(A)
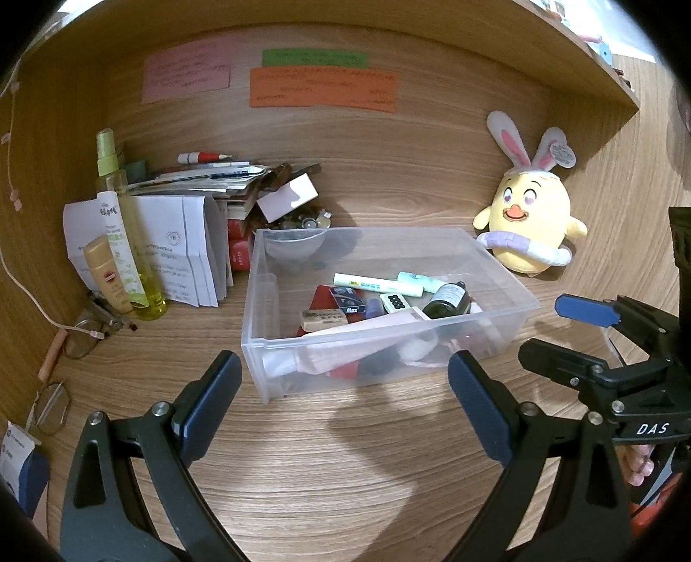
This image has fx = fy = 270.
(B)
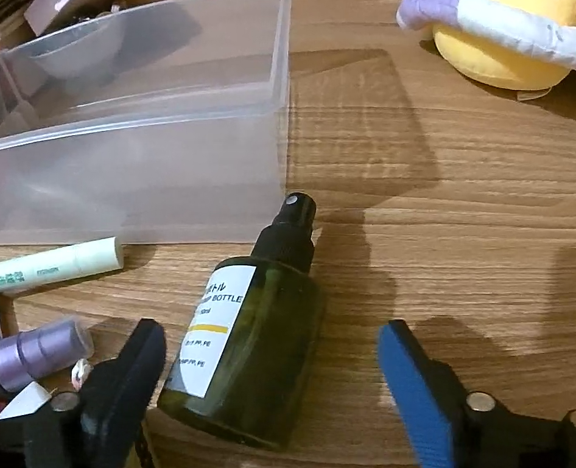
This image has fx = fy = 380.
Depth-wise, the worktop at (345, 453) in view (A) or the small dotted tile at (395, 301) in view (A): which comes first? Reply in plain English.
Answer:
the worktop
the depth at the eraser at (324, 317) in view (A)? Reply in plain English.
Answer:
Close to 22.7 cm.
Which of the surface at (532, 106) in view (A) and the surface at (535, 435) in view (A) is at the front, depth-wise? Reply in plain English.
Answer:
The surface at (535, 435) in view (A), it seems.
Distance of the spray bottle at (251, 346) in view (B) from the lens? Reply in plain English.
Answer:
The depth is 9.7 cm.
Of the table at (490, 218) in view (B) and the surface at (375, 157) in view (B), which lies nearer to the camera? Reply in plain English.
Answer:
The closer one is the table at (490, 218) in view (B).
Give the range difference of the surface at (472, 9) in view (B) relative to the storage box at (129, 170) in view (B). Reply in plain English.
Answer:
It's 2.8 cm deeper.
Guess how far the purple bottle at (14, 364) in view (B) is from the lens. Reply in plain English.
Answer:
I'd say 11.5 cm.
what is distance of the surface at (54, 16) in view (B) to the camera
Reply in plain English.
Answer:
Estimated at 25.4 cm.
